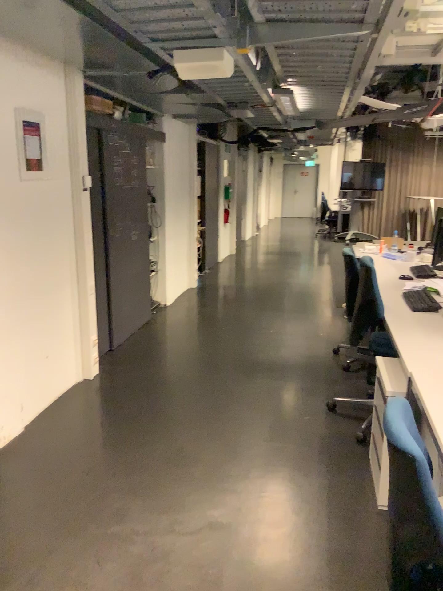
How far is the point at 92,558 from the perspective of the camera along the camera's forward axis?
6.56 ft

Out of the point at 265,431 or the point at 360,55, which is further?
the point at 265,431

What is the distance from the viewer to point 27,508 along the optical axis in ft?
7.52

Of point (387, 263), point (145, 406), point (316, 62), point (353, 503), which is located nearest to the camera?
point (353, 503)

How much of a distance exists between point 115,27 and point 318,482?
238cm

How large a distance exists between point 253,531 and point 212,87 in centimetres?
285

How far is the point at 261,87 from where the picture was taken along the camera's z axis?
11.5ft

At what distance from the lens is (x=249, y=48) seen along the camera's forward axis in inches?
93.3

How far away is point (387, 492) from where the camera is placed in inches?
85.5

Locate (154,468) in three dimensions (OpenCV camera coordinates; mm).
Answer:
(-351, 955, 2609)

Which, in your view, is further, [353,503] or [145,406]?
[145,406]

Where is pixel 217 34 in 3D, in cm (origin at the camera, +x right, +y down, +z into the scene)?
(-2, -111, 214)

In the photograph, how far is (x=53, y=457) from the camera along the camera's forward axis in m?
2.70

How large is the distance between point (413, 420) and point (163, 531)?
4.20ft

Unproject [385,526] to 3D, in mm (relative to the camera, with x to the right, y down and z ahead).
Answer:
(734, 1058, 2186)

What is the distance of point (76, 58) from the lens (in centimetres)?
312

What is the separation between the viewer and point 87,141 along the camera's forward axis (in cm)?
352

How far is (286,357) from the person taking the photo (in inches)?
167

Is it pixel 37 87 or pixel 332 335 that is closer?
pixel 37 87

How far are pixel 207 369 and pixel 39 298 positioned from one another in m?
1.48

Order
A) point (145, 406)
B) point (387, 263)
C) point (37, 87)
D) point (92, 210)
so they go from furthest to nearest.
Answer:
point (387, 263), point (92, 210), point (145, 406), point (37, 87)

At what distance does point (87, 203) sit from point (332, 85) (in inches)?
75.9

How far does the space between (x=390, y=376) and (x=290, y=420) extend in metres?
1.00
